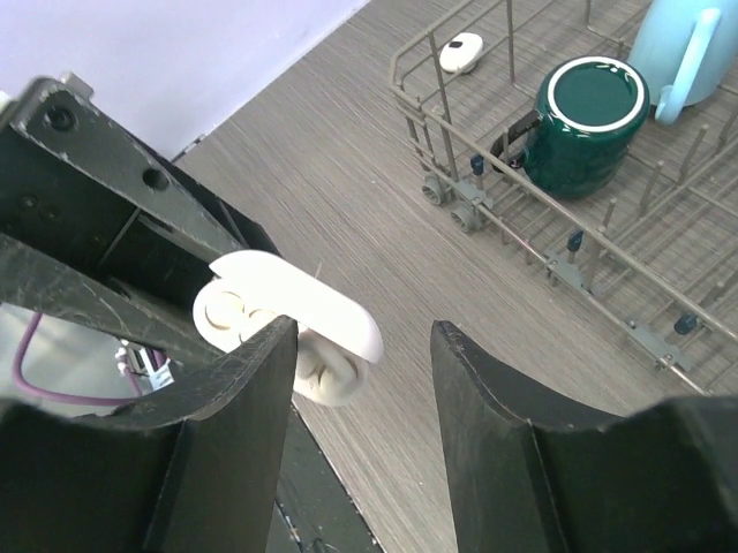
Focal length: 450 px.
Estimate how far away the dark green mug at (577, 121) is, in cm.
35.7
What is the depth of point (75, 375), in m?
0.552
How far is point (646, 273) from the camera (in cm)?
23.8
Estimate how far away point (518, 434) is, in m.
0.061
